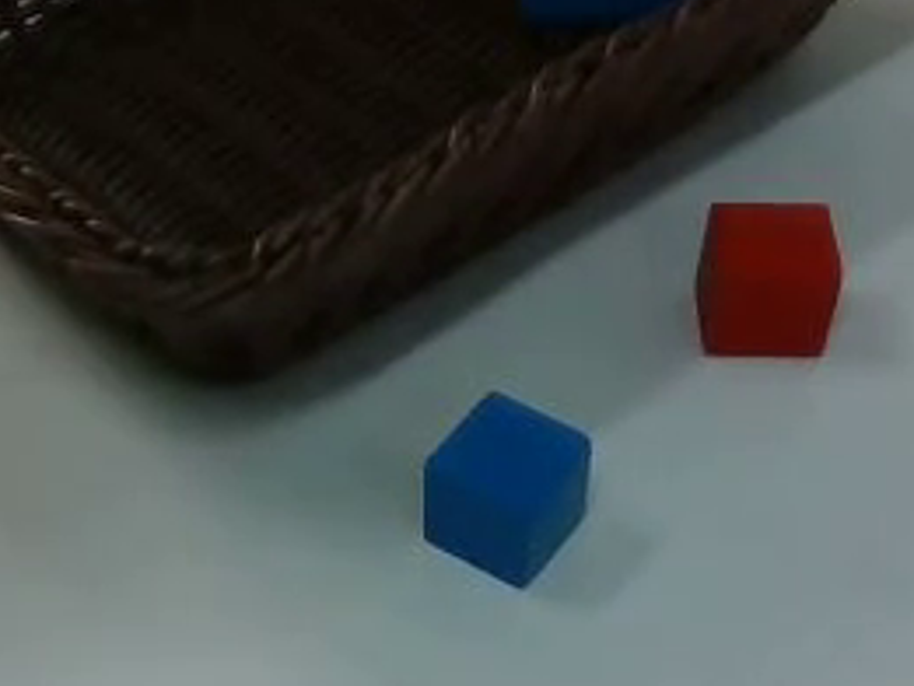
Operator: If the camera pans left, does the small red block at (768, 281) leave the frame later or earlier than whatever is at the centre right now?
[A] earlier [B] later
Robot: A
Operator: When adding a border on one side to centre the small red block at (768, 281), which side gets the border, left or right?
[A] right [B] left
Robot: A
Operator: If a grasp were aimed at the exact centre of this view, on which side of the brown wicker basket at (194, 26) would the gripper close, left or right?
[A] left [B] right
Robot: B
